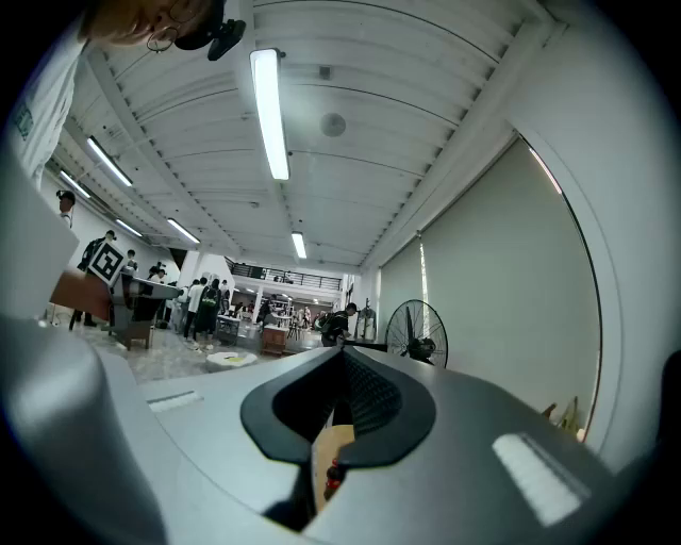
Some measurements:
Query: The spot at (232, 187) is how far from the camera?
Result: About 210.1 centimetres.
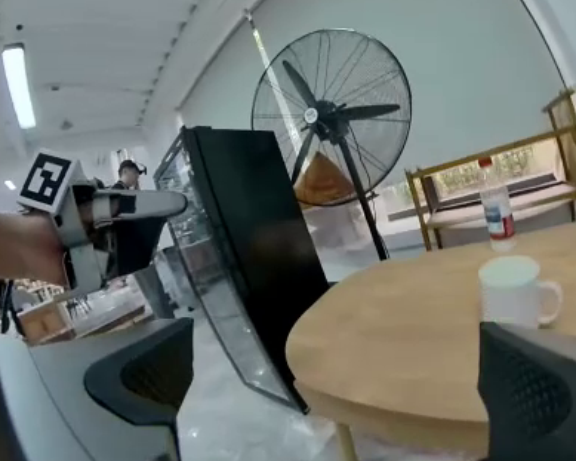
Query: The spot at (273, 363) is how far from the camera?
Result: About 68.3 centimetres.
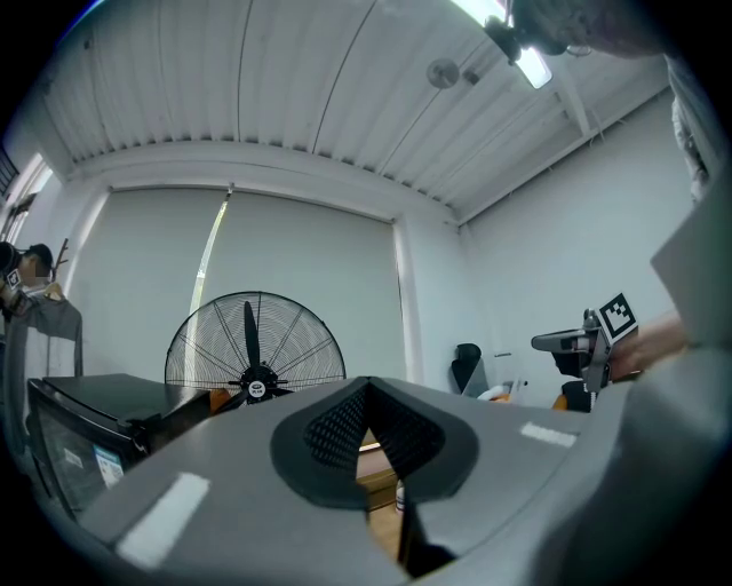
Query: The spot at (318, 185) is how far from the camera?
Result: About 146.0 centimetres.
